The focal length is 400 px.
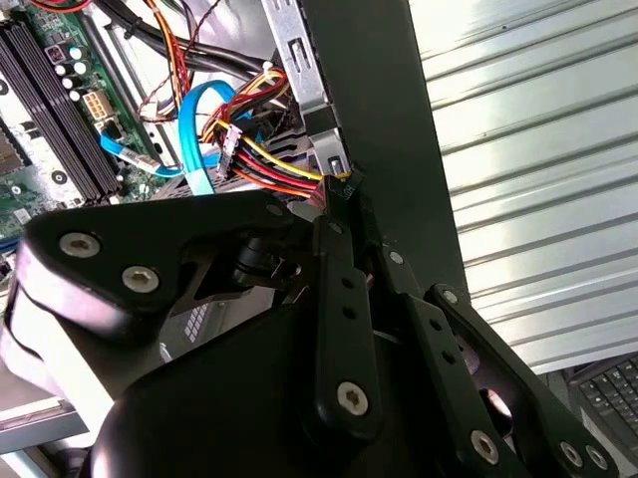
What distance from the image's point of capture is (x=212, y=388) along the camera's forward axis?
0.206 ft

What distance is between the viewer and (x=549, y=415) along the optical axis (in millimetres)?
87

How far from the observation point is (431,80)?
0.315 m

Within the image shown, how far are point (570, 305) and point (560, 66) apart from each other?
0.251 m

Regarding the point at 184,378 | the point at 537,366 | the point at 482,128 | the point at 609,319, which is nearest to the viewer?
the point at 184,378

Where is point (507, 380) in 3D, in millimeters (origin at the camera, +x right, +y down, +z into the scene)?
(47, 36, 98)

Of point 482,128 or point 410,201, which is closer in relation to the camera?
point 410,201

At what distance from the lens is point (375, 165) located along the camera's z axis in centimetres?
16.4

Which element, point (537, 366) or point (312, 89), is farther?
point (537, 366)

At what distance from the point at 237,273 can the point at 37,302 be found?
49 millimetres

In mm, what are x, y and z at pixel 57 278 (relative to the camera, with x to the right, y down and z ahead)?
(-42, 7, 64)

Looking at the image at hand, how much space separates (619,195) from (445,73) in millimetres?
209

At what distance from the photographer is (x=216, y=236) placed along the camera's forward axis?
0.303ft

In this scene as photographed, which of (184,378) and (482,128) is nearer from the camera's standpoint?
(184,378)

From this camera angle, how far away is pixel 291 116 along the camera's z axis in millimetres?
283

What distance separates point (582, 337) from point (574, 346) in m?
0.014

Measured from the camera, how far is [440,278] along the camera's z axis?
19.0 cm

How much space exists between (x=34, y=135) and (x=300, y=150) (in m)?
0.236

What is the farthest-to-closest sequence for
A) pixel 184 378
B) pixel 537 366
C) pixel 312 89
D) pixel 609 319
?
pixel 537 366 → pixel 609 319 → pixel 312 89 → pixel 184 378

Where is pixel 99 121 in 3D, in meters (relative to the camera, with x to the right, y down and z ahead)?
(-0.172, -0.091, 0.309)

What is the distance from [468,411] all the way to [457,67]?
0.302 m

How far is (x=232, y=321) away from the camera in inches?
11.33

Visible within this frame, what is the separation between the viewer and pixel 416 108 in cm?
15.3
